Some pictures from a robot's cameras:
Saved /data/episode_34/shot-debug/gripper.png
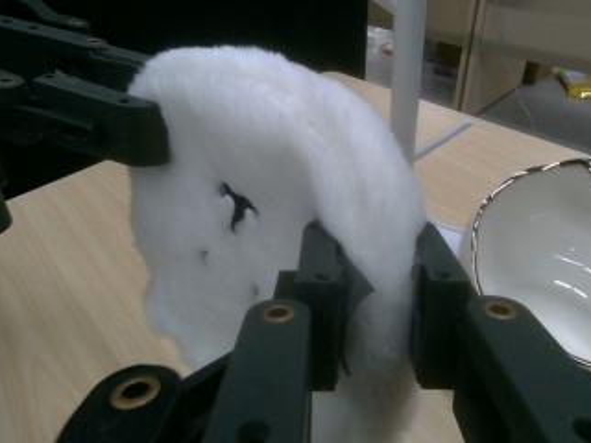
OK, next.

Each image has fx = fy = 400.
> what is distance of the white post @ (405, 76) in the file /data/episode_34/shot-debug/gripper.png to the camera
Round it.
Around 26 cm
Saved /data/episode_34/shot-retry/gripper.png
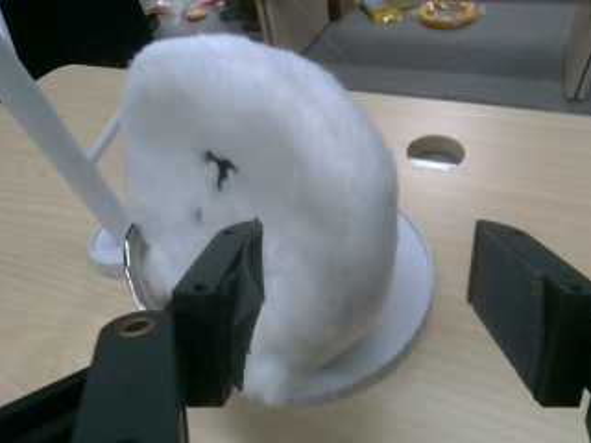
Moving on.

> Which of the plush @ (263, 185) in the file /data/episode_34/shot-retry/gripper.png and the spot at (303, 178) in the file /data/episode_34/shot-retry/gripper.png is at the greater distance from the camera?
The plush @ (263, 185) in the file /data/episode_34/shot-retry/gripper.png
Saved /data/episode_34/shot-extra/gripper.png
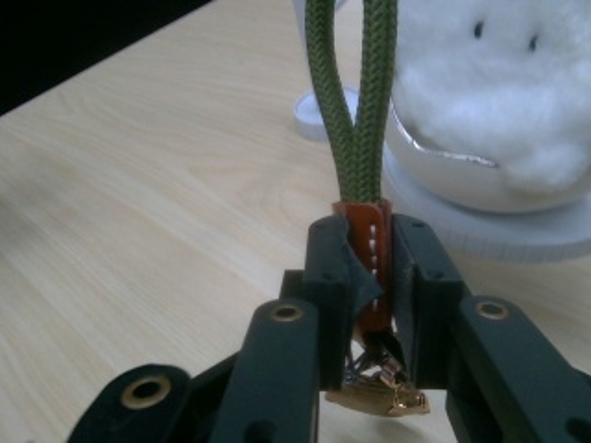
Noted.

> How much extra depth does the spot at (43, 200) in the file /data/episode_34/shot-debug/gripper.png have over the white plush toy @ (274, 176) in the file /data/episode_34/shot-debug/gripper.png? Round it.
Around 34 cm
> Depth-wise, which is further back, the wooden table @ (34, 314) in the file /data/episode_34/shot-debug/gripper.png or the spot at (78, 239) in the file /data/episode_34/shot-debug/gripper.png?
The spot at (78, 239) in the file /data/episode_34/shot-debug/gripper.png
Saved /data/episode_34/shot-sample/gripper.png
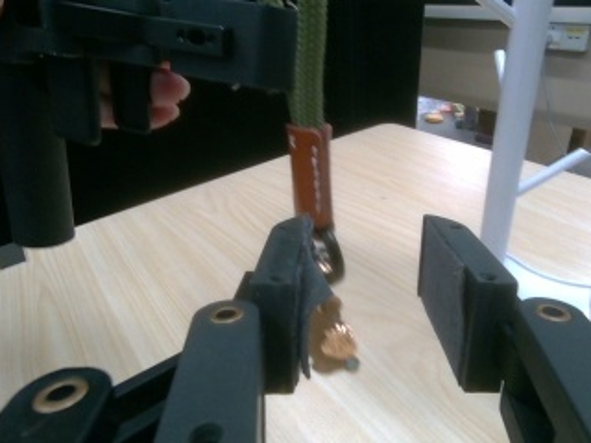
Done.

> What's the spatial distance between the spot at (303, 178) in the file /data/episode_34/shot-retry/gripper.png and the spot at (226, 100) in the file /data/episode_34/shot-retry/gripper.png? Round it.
Around 4 cm
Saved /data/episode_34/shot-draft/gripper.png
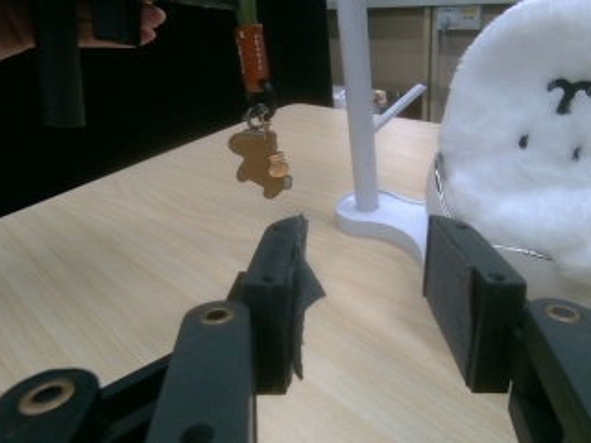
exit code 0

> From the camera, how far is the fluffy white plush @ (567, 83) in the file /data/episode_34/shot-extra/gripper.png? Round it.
Around 14 cm
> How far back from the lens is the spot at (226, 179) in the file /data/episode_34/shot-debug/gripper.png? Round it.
Around 13 cm
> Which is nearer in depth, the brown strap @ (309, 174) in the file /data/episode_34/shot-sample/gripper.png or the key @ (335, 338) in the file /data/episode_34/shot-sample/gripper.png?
The brown strap
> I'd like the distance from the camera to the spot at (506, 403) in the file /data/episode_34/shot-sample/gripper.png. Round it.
Around 7 cm
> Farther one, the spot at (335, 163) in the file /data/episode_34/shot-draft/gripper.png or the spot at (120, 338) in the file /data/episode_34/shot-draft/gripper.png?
The spot at (335, 163) in the file /data/episode_34/shot-draft/gripper.png
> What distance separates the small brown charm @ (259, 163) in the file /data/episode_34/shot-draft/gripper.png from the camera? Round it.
Around 29 cm
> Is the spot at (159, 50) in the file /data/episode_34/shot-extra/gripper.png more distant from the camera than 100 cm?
No
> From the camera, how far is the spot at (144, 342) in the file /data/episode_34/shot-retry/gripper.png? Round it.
Around 6 cm
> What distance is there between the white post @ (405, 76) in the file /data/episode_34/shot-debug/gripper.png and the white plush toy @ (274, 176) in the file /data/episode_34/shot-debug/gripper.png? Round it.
Around 19 cm
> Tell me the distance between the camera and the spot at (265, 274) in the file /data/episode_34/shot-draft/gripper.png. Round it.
Around 8 cm
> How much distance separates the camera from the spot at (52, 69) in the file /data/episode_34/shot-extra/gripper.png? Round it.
Around 68 cm
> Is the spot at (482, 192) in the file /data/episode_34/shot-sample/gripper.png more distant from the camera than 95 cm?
No
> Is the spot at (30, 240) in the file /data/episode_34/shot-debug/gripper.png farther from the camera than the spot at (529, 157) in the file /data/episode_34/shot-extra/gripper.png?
Yes
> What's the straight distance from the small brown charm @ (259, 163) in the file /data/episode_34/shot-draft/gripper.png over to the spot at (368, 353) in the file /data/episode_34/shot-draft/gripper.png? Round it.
Around 15 cm
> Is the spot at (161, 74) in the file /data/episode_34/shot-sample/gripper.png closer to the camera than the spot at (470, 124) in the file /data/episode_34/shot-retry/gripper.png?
Yes
